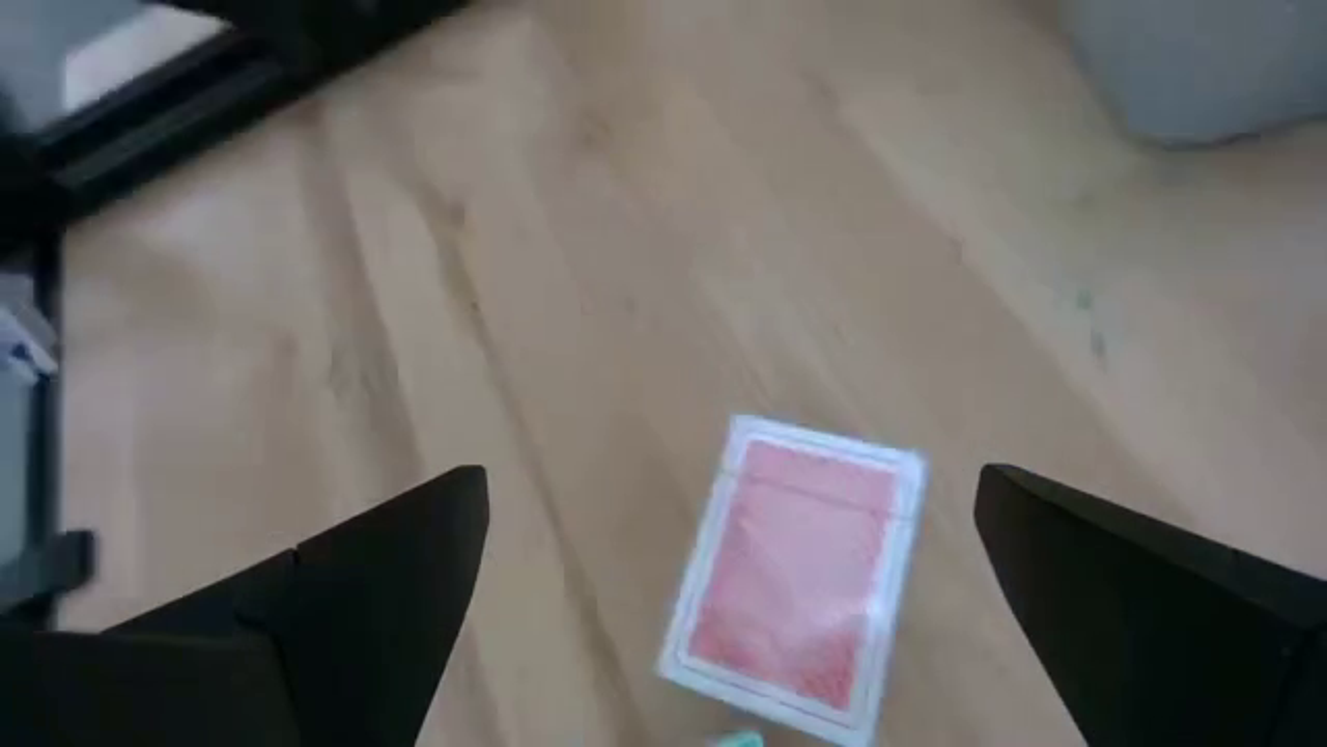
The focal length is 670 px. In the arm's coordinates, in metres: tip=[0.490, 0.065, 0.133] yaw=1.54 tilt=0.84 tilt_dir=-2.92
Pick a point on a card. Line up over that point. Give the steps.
Card: at (784, 613)
Going straight down, the gripper lands at: (794, 588)
Error right in the image ≈ -0.003 m
Error up in the image ≈ -0.007 m
Image right, in the arm's axes = (cos(yaw), sin(yaw)) = (cos(1.54), sin(1.54)) = (0.031, 1.000)
Image up, in the arm's axes = (-sin(yaw), cos(yaw)) = (-1.000, 0.031)
Move = error right · image right + error up · image up = -0.003 · (0.031, 1.000) + (-0.007) · (-1.000, 0.031) = (0.007, -0.003) m
New position = tip + move = (0.490, 0.065) + (0.007, -0.003) = (0.497, 0.062) m
Distance to move = √(0.007² + (-0.003)²) = 0.008 m
Already lined up (within 0.02 m)? 0.008 < 0.02, so yes
